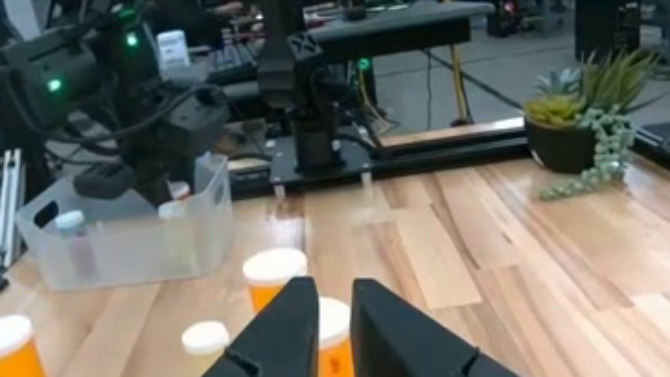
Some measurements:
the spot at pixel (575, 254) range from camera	0.52 m
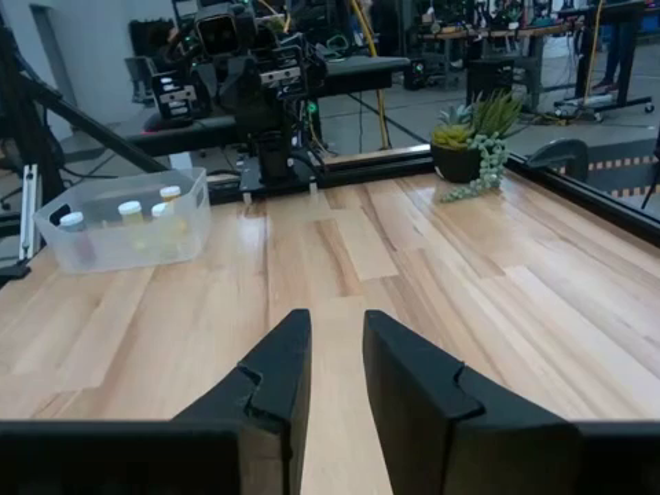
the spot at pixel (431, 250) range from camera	0.51 m
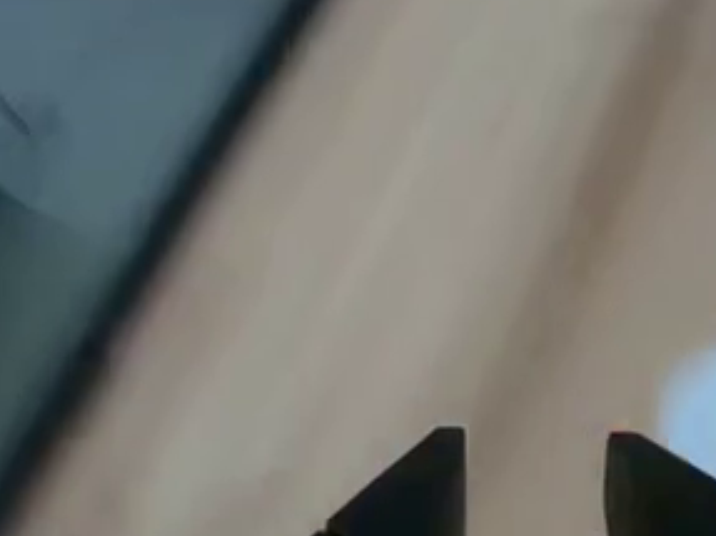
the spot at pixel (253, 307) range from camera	0.43 m
